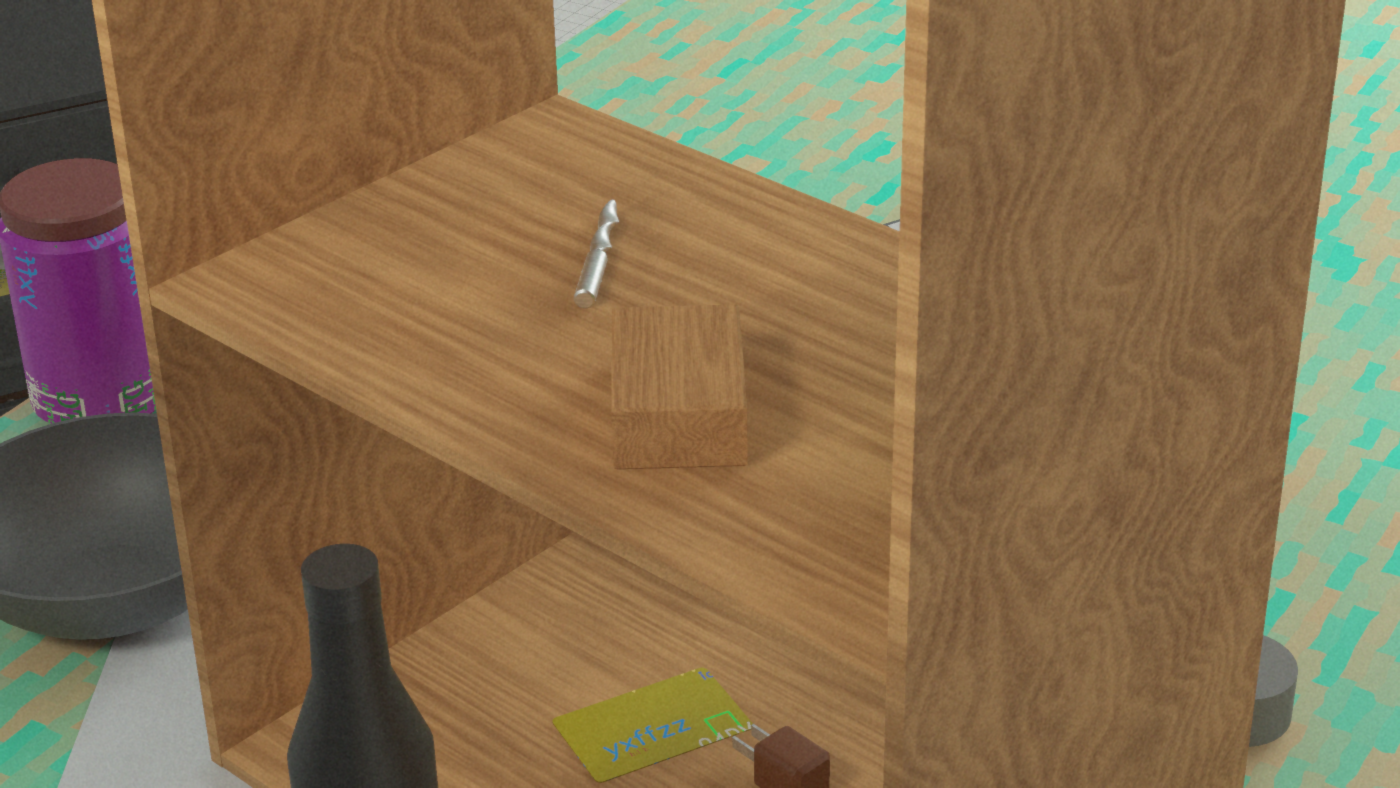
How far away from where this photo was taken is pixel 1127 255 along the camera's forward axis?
86.6 centimetres

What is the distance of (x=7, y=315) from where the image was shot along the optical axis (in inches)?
96.28

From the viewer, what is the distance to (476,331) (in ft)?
3.477

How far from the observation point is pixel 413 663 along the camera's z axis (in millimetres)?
1293

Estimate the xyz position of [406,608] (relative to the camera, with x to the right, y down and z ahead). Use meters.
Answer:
(-0.151, 0.110, 1.302)

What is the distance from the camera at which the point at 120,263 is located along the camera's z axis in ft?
4.731

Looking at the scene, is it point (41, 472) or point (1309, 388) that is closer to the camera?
point (41, 472)

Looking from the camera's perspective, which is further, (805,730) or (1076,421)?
(805,730)

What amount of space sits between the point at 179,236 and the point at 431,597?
29.1 centimetres

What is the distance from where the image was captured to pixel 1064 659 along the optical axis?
3.088ft

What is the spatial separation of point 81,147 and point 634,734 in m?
1.483

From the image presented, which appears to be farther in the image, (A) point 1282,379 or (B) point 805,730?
(B) point 805,730

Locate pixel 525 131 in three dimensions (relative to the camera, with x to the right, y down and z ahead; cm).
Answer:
(-8.4, -12.6, 121.5)

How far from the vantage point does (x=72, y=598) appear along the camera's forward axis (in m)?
1.262

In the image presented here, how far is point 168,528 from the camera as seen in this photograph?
1396 millimetres

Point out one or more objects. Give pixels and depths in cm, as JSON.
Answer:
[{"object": "plug", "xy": [786, 759], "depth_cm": 118.6}]

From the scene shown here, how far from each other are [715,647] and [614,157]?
268 millimetres

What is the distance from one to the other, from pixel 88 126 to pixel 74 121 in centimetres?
1.5
